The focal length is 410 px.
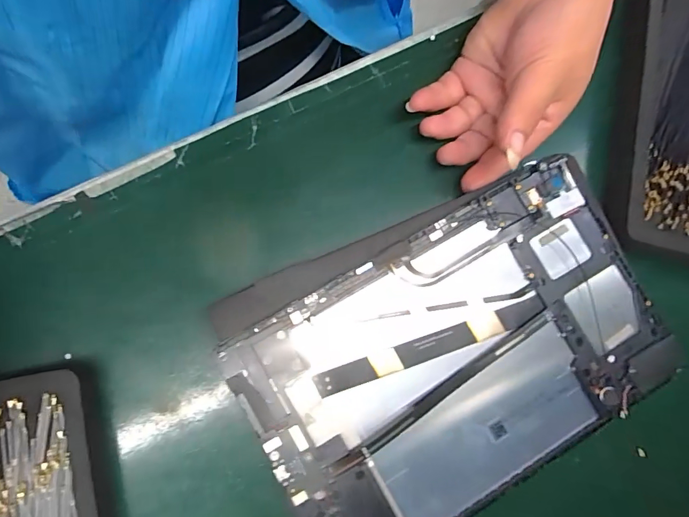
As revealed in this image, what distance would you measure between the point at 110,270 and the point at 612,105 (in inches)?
14.18

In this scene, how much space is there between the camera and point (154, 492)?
223 millimetres

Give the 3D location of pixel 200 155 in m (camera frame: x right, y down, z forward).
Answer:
(-0.094, -0.066, 0.259)

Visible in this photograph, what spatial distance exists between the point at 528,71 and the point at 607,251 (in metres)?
0.12

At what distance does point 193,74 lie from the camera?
244 millimetres

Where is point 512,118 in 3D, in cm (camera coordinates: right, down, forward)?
(9.1, -7.7, 24.4)

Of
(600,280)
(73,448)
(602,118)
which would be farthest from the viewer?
(602,118)

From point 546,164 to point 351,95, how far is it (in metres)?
0.13

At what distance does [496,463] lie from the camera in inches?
9.44

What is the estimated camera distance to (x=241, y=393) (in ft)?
0.71

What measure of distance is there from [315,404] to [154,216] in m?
0.15

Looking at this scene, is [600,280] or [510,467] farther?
[600,280]

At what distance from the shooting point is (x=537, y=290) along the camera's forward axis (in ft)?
0.86

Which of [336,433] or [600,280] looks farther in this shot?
[600,280]

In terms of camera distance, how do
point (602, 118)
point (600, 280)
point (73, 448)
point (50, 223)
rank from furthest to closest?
point (602, 118) → point (600, 280) → point (50, 223) → point (73, 448)

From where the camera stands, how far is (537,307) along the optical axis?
0.849 feet

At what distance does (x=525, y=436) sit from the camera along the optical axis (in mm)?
246

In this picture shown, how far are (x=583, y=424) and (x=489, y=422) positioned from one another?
0.184ft

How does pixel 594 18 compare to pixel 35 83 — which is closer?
pixel 35 83

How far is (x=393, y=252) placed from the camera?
246 mm

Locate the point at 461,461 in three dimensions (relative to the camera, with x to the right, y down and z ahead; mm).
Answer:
(64, 114, 237)

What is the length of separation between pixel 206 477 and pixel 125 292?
121mm

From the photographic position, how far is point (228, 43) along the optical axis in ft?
0.78
